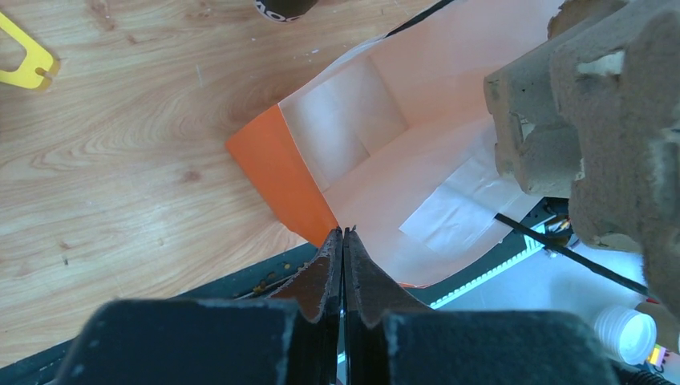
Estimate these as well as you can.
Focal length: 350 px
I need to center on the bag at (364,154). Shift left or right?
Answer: I'm going with right.
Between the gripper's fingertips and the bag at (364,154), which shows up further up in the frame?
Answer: The bag at (364,154) is further up in the frame.
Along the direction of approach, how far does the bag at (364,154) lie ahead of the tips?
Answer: Estimated 9.3 inches.
